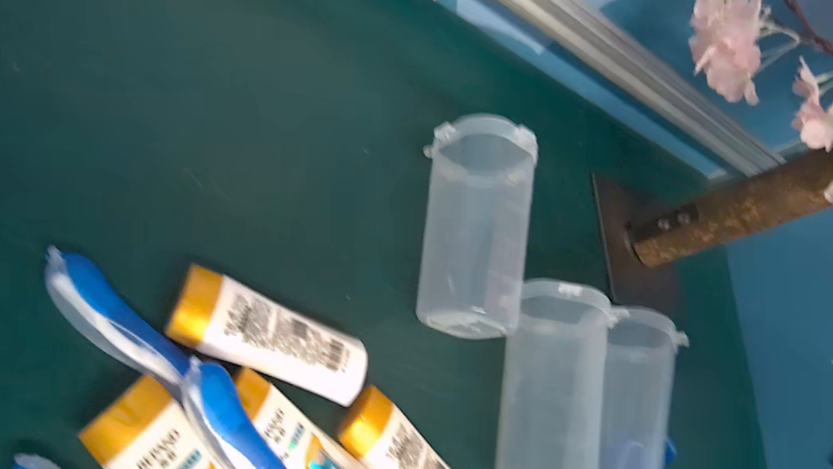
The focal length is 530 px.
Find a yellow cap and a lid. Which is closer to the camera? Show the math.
Yellow cap: pixel (204, 283), depth: about 28.9 cm
Lid: pixel (368, 416), depth: about 32.9 cm
Comparison: 28.9 < 32.9
Closer to the camera: yellow cap
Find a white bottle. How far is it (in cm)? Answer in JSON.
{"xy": [140, 439], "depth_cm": 25.5}
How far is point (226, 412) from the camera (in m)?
0.267
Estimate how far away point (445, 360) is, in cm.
40.3
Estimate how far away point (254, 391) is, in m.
0.294
